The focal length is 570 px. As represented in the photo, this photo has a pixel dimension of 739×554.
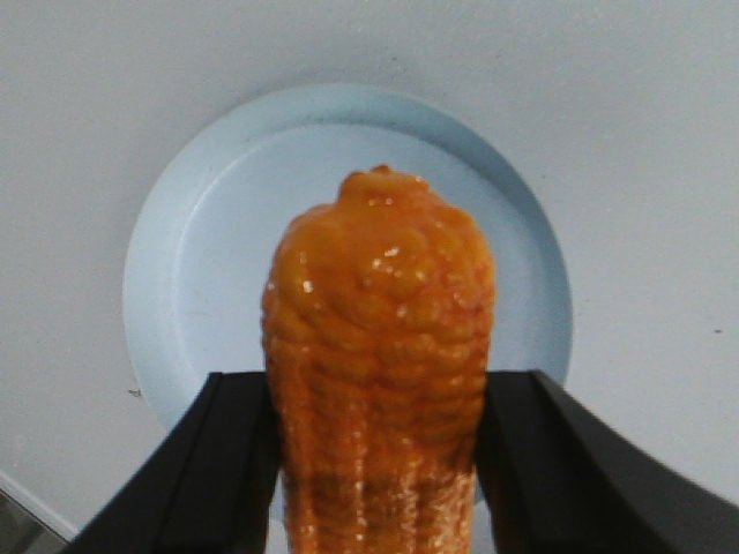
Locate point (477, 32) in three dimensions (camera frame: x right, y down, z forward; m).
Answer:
(0.045, -0.092, 0.229)

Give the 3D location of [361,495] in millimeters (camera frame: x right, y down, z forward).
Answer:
(-1, 41, 101)

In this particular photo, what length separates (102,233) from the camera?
266 mm

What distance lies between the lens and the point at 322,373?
95 millimetres

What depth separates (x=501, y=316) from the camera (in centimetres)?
23.7

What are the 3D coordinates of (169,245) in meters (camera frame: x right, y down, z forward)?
(-0.087, -0.008, 0.252)

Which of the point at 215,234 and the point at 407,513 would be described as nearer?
the point at 407,513

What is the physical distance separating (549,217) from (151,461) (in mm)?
171

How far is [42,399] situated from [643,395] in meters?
0.276

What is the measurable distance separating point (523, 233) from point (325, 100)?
99 mm

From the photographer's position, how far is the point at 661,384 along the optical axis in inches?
9.09

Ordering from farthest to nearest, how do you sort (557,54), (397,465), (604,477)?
(557,54) > (397,465) > (604,477)

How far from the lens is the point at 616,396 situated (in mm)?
234

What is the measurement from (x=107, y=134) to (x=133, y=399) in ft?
0.408

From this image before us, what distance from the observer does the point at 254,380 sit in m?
0.108

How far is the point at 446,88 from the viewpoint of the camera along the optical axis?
232 mm

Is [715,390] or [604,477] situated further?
[715,390]

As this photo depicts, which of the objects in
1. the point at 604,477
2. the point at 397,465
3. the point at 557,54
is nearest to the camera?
the point at 604,477

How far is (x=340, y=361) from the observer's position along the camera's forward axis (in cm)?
9.4

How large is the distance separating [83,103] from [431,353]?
0.234 meters

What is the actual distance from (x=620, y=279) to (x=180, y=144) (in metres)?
0.196

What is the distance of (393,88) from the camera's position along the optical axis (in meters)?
0.236

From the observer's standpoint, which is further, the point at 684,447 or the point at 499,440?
the point at 684,447
